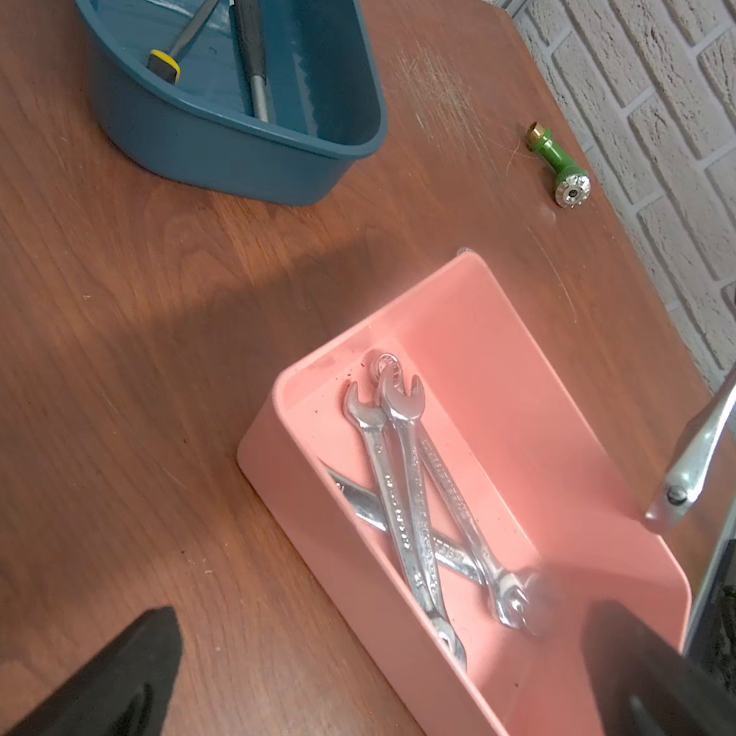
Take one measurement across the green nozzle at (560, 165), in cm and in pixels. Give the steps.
Real size ≈ 10.2 cm
Edges: (538, 123), (580, 203)
Size in pixels = √((580 - 538)² + (203 - 123)²) = 90 px
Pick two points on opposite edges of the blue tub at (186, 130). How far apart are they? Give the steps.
Real size ≈ 15.9 cm
Edges: (88, 89), (380, 89)
Size in pixels = 380 - 88 = 292 px
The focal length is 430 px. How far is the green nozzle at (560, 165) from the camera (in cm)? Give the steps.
Depth = focal length · real size / size in pixels = 430 · 10.2 / 90 = 48.7 cm
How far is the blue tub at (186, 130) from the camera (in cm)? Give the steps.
Depth = focal length · real size / size in pixels = 430 · 15.9 / 292 = 23.4 cm
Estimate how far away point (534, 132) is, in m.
0.515
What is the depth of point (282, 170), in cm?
25.1
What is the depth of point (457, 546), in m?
0.269
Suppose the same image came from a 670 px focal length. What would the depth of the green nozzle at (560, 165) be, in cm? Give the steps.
Depth = focal length · real size / size in pixels = 670 · 10.2 / 90 = 75.9 cm
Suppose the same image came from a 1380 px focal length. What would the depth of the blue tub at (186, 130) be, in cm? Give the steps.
Depth = focal length · real size / size in pixels = 1380 · 15.9 / 292 = 75.1 cm
